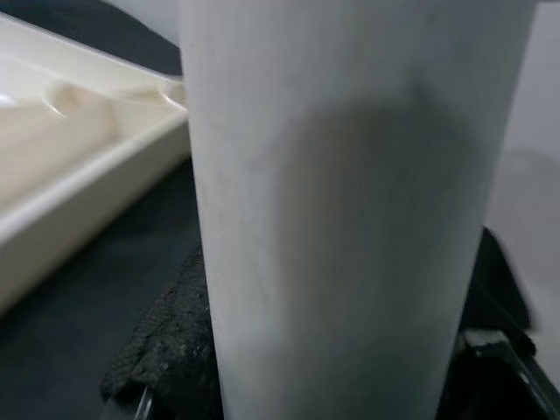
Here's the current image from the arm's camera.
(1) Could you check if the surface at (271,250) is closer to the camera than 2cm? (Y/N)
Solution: N
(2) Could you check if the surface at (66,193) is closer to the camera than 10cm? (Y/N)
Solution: N
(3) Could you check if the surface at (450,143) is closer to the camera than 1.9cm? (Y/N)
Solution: N
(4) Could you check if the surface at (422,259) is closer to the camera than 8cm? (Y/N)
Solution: Y
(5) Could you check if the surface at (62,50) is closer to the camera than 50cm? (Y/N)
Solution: Y
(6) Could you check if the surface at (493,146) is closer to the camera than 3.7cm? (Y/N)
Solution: N
